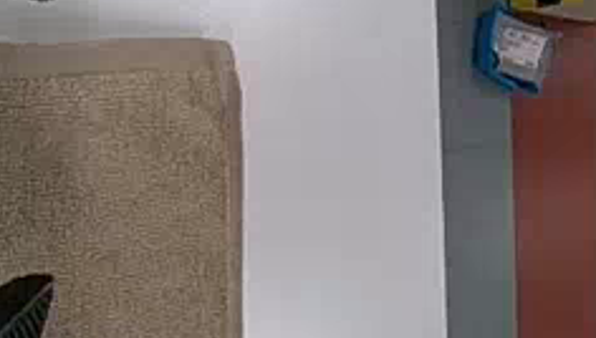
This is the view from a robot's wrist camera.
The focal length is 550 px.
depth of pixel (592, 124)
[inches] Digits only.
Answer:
96
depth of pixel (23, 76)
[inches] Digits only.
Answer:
8
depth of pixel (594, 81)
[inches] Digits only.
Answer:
96
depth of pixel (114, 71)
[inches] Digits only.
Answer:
9
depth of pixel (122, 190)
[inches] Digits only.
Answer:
9
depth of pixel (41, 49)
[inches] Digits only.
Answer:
8
